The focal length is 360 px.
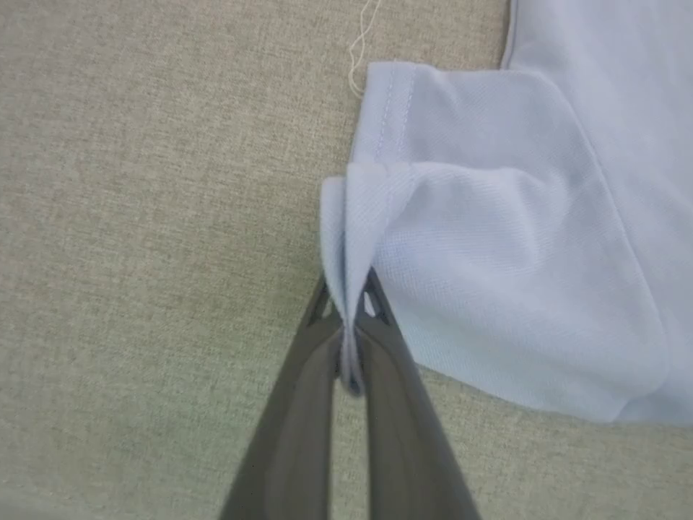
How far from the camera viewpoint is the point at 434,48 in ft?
0.471

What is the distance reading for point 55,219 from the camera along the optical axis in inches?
4.77

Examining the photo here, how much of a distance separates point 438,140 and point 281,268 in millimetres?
78

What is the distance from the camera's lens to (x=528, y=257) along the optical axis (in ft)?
0.431

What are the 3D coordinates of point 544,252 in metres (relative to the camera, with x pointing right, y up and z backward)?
(0.076, 0.003, -0.135)

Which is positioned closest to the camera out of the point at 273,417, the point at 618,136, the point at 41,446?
the point at 273,417

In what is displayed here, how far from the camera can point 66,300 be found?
12.0 cm

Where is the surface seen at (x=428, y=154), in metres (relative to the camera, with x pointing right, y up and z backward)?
(0.031, 0.041, -0.134)

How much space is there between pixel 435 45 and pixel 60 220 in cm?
16.2

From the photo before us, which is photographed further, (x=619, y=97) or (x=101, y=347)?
(x=619, y=97)

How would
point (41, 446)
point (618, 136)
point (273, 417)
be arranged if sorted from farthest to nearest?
point (618, 136), point (41, 446), point (273, 417)

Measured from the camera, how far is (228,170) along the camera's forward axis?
0.128 meters

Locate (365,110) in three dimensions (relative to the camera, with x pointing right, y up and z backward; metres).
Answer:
(0.007, 0.057, -0.131)

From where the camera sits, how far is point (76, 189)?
0.123 metres

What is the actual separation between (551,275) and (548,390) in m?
0.043

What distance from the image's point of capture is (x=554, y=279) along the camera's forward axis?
13.4 cm

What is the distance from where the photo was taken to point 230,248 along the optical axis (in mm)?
126

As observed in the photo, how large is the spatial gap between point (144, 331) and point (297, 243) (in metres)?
0.063

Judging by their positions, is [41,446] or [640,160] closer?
[41,446]

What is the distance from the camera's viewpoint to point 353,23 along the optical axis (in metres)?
0.139

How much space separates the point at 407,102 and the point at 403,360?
103 mm

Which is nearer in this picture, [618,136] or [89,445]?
[89,445]

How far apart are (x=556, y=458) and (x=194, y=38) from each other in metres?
0.212
